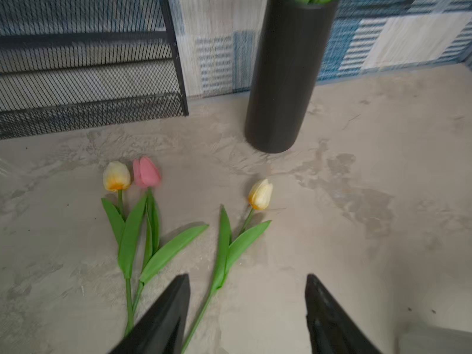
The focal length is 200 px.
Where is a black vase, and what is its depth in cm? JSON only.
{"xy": [283, 77], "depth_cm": 24.1}
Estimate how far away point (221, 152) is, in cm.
35.9
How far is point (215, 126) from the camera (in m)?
0.386
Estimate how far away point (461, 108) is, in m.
0.465
